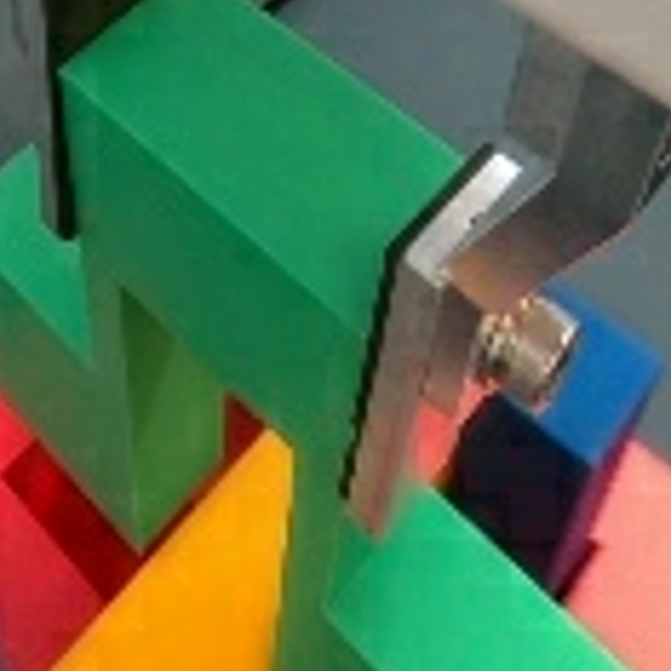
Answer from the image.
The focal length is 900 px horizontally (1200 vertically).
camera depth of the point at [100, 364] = 18.1 centimetres
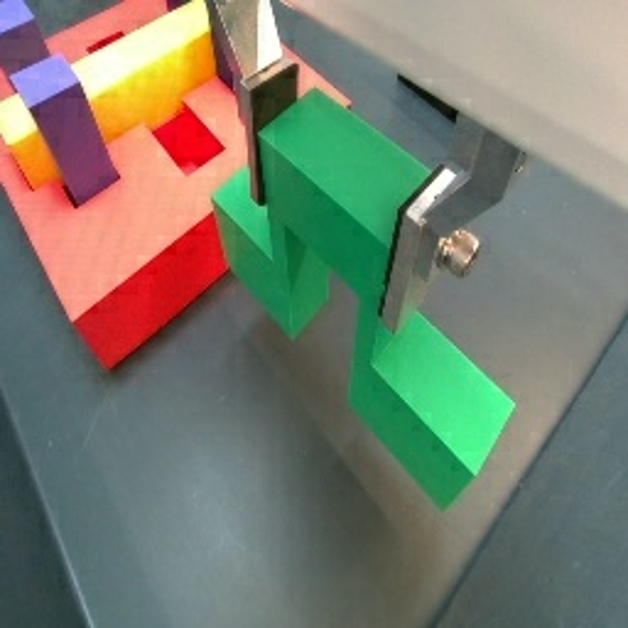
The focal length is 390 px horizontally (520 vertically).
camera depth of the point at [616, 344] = 26.2 centimetres
